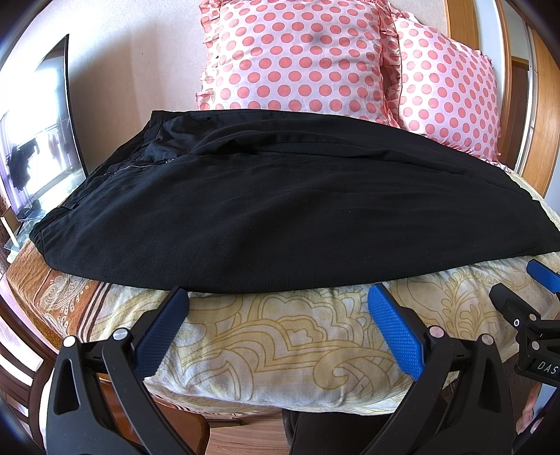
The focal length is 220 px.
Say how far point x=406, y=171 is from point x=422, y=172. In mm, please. 34
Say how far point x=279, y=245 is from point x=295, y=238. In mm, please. 13
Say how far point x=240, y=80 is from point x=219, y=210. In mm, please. 379
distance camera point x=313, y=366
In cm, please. 8.3
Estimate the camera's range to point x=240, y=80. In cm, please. 38.8
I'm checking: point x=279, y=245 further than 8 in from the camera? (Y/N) N
